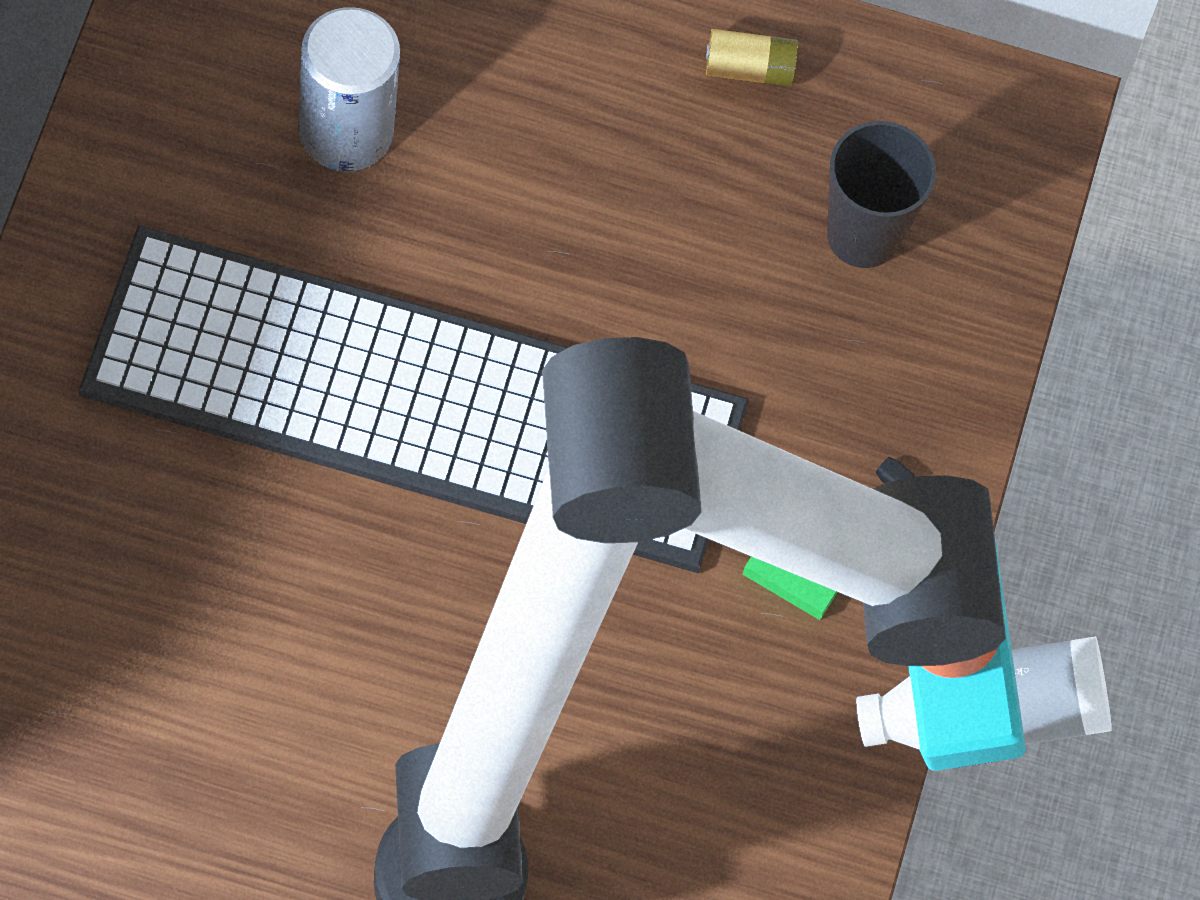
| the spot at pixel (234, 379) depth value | 305 cm |
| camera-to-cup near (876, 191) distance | 314 cm |
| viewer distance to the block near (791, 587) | 302 cm |
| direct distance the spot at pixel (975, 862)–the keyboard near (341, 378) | 108 cm |
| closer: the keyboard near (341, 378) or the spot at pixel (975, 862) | the keyboard near (341, 378) |
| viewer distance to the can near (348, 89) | 303 cm |
